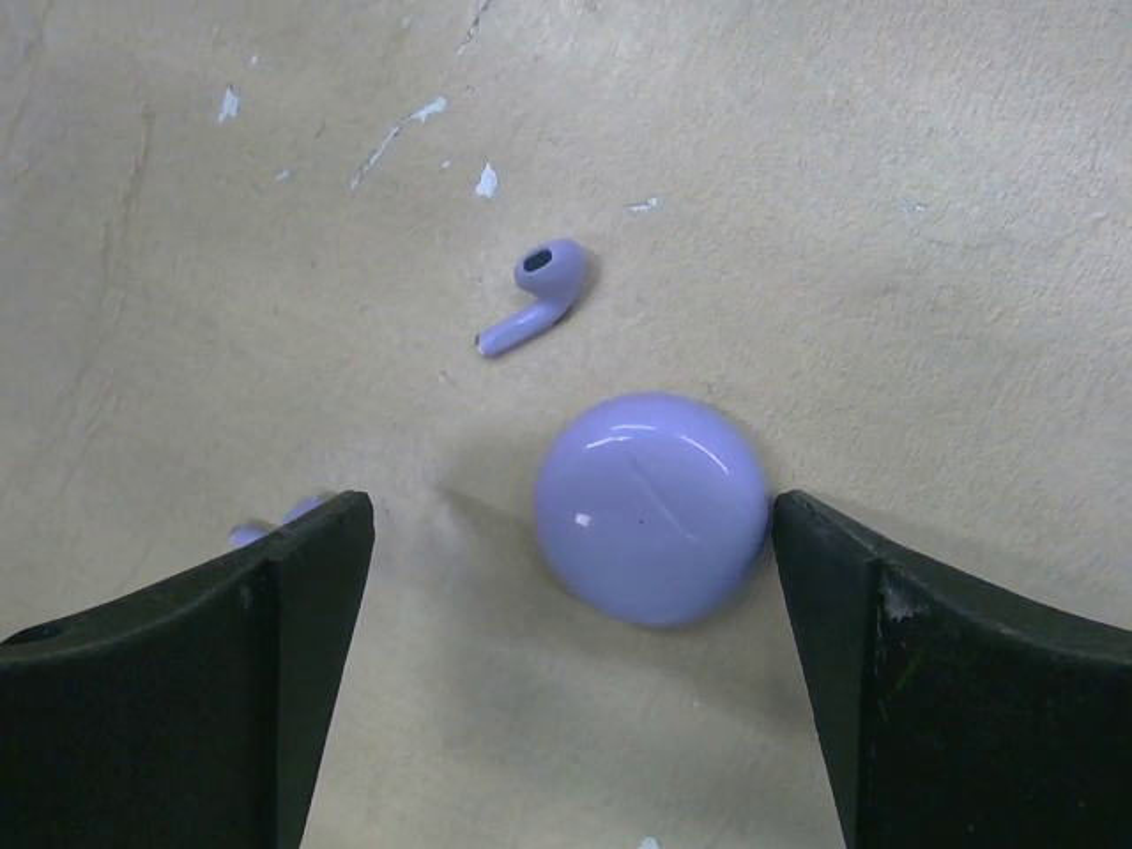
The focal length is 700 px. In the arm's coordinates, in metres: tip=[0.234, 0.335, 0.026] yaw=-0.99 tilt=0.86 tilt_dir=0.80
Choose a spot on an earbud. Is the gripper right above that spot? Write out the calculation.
Earbud: pixel (552, 273)
Going straight down, the gripper lands at: (572, 507)
Error right in the picture ≈ -0.003 m
Error up in the picture ≈ 0.049 m
Picture right, in the arm's axes = (cos(yaw), sin(yaw)) = (cos(-0.99), sin(-0.99)) = (0.549, -0.836)
Picture up, in the arm's axes = (-sin(yaw), cos(yaw)) = (0.836, 0.549)
Move = error right × picture right + error up × picture up = -0.003 × (0.549, -0.836) + 0.049 × (0.836, 0.549) = (0.039, 0.029) m
Target = tip + move = (0.234, 0.335) + (0.039, 0.029) = (0.273, 0.364) m
Distance to move = √(0.039² + 0.029²) = 0.049 m
Lined up (within 0.02 m)? 0.049 ≥ 0.02, so no
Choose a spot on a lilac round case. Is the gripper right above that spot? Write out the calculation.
Lilac round case: pixel (650, 487)
Going straight down, the gripper lands at: (572, 507)
Error right in the picture ≈ 0.018 m
Error up in the picture ≈ 0.005 m
Picture right, in the arm's axes = (cos(yaw), sin(yaw)) = (cos(-0.99), sin(-0.99)) = (0.549, -0.836)
Picture up, in the arm's axes = (-sin(yaw), cos(yaw)) = (0.836, 0.549)
Move = error right × picture right + error up × picture up = 0.018 × (0.549, -0.836) + 0.005 × (0.836, 0.549) = (0.014, -0.012) m
Target = tip + move = (0.234, 0.335) + (0.014, -0.012) = (0.248, 0.323) m
Distance to move = √(0.014² + (-0.012)²) = 0.018 m
Lined up (within 0.02 m)? 0.018 < 0.02, so yes
